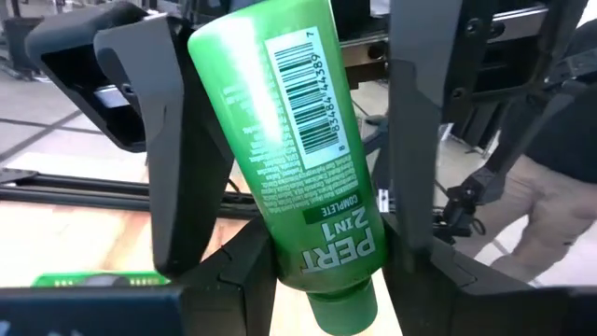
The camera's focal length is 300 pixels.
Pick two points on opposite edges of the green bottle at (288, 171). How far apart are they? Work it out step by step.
True size ~ 3.3 cm
Edge pixels: (247, 182), (364, 154)
Size in the image = sqrt((364 - 247)**2 + (182 - 154)**2) = 120 px
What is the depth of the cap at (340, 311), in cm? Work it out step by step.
True size ~ 2.0 cm
Edge pixels: (315, 318), (376, 302)
Size in the image = sqrt((376 - 315)**2 + (318 - 302)**2) = 63 px
Distance from the camera = focal length * true size / size in the image = 300 * 2.0 / 63 = 9.5 cm
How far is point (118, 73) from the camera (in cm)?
10.4
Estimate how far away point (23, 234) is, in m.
0.477
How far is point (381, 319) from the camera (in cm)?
48.1
